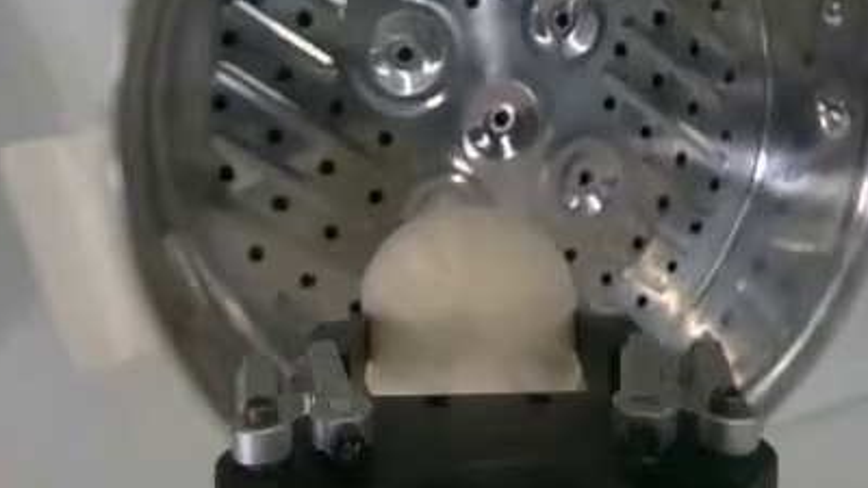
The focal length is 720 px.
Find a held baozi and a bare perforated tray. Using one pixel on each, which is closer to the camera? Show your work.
Held baozi: pixel (463, 298), depth: about 23.5 cm
Bare perforated tray: pixel (517, 70), depth: about 31.5 cm
Depths: 23.5 < 31.5
Closer to the camera: held baozi
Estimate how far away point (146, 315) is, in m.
0.236
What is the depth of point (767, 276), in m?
0.330
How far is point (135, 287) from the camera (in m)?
0.234
